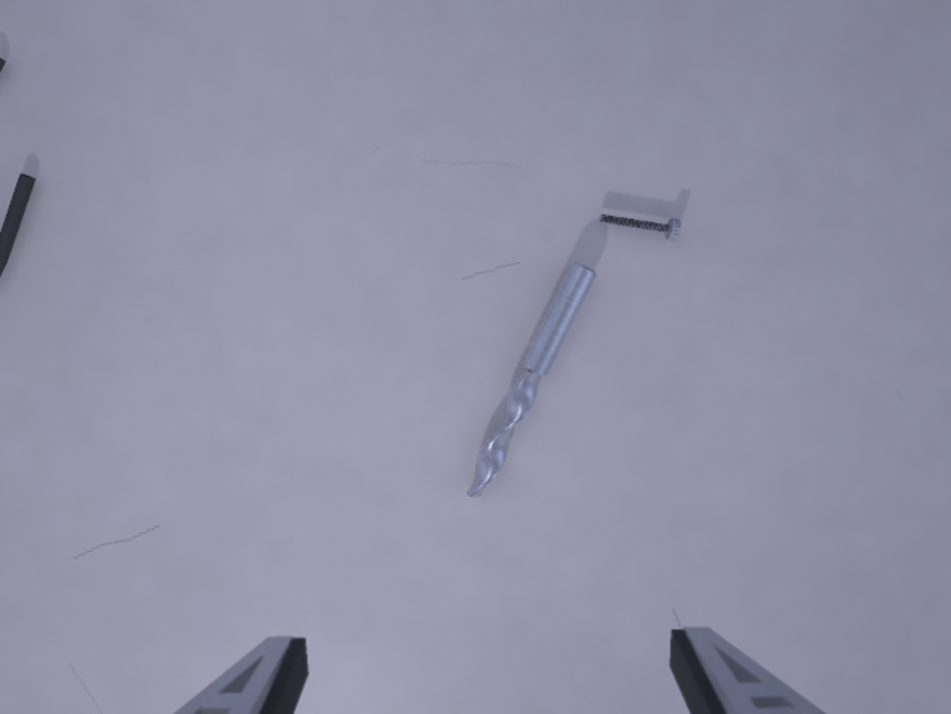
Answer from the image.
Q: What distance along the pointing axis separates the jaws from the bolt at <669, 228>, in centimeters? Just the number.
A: 12.2
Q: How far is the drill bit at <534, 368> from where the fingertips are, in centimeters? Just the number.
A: 11.9
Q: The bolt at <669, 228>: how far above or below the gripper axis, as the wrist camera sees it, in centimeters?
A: 6.8 up
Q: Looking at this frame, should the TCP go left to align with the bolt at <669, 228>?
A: no
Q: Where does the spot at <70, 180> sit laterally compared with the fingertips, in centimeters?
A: 13.8 to the left
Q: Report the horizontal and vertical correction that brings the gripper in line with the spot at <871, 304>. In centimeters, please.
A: 13.5 to the right / 4.3 up
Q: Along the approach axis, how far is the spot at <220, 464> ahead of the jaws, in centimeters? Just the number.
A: 12.3
